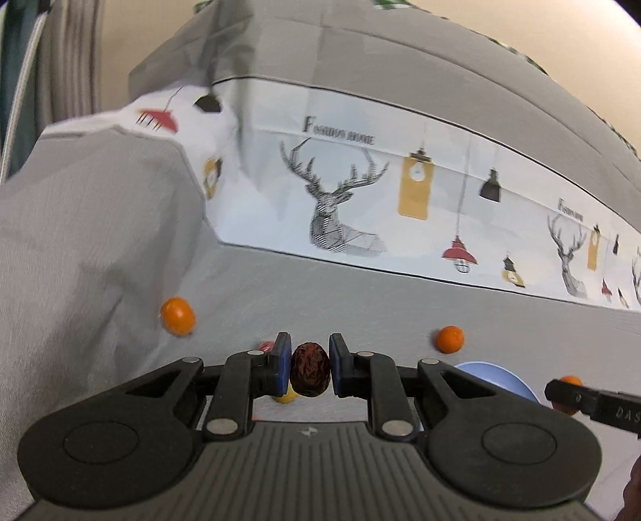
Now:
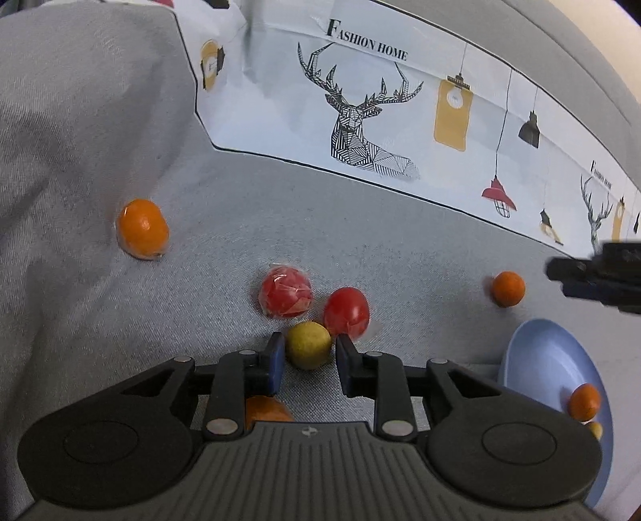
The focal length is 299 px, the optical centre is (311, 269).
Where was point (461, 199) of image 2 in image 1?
[421, 265]
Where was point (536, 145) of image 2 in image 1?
[497, 199]
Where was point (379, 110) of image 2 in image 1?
[351, 194]
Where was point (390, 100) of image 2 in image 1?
[359, 184]
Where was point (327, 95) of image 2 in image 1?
[306, 185]
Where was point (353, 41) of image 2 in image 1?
[326, 134]
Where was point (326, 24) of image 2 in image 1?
[303, 121]
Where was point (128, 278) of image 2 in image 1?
[171, 348]
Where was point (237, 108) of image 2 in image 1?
[236, 204]
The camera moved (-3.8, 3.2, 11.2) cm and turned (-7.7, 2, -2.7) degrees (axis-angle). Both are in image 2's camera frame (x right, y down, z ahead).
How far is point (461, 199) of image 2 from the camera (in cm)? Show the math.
Same point in image 1: (421, 265)
Lens distortion: too large to triangulate
Estimated depth: about 36.5 cm
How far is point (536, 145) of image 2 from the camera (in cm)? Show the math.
Same point in image 1: (497, 199)
Lens distortion: too large to triangulate
Estimated depth: about 39.1 cm
